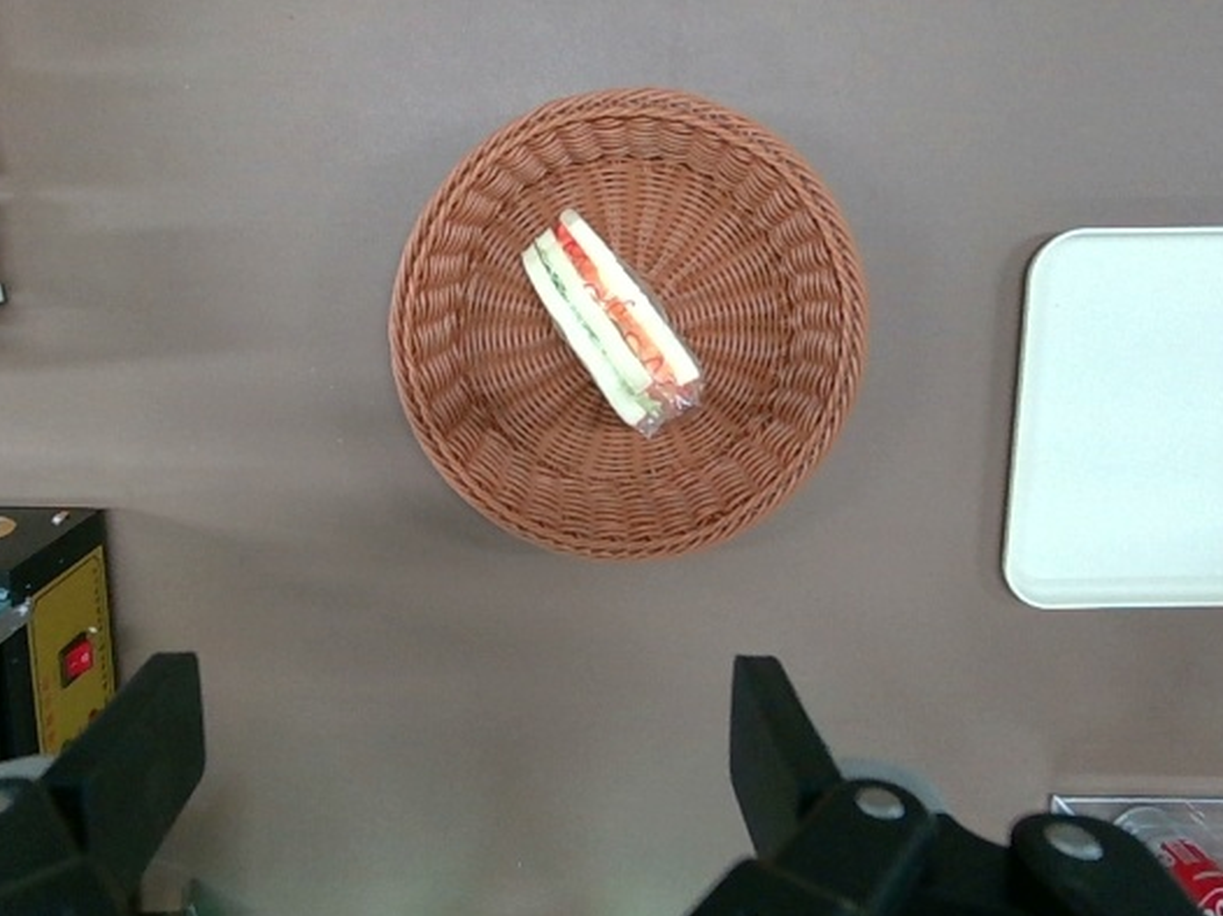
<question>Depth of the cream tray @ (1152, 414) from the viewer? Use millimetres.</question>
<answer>616 millimetres</answer>
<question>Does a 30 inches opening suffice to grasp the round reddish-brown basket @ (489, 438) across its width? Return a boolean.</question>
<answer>True</answer>
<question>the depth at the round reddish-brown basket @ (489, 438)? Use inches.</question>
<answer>23.8 inches</answer>
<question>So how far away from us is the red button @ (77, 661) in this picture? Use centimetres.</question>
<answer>59.3 centimetres</answer>
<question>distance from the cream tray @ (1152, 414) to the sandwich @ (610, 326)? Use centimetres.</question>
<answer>39.8 centimetres</answer>
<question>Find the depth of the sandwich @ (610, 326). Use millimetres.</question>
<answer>513 millimetres</answer>
